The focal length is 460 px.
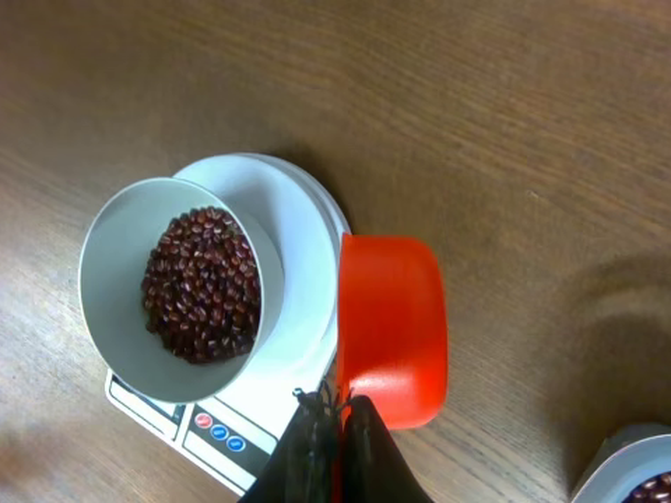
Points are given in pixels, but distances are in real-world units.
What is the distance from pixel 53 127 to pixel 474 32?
0.336 m

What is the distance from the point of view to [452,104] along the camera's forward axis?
0.267 m

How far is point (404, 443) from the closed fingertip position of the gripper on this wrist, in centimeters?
21.8

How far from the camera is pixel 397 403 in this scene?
0.106 metres

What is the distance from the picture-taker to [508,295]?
0.262m

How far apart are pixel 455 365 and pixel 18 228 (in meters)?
0.381

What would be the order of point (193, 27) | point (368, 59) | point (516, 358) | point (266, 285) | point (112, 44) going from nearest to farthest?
point (266, 285) < point (516, 358) < point (368, 59) < point (193, 27) < point (112, 44)

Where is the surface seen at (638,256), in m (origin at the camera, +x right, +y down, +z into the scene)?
(0.162, 0.003, 0.238)

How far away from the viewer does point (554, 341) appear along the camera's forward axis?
25.5cm

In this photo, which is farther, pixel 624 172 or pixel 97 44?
pixel 97 44

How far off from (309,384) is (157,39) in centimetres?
27.2

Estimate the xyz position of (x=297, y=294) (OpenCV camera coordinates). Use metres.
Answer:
(-0.022, 0.025, 0.264)

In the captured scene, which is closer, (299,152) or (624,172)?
(624,172)

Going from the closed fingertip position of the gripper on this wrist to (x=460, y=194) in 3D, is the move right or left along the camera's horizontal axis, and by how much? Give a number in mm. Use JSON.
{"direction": "right", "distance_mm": 73}

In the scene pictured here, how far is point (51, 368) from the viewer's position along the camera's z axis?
0.394m

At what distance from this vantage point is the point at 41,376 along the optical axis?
39.9cm

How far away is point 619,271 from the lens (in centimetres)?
24.2

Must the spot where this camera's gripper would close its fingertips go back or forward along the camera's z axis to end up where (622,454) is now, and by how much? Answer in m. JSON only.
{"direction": "forward", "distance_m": 0.090}

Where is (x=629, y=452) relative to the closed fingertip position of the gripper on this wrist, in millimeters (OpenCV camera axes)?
(120, 49, 89)

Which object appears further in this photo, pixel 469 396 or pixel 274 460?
pixel 469 396

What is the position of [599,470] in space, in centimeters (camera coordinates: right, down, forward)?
(11.3, 9.3, 19.0)

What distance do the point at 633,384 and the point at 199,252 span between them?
25.8 centimetres

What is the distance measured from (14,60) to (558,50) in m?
0.424

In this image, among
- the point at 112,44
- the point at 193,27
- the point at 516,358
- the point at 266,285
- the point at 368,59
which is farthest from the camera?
the point at 112,44

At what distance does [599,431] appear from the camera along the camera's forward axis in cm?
25.0

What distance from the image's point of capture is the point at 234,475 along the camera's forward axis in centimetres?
31.6

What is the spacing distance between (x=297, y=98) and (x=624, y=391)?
26.3 cm
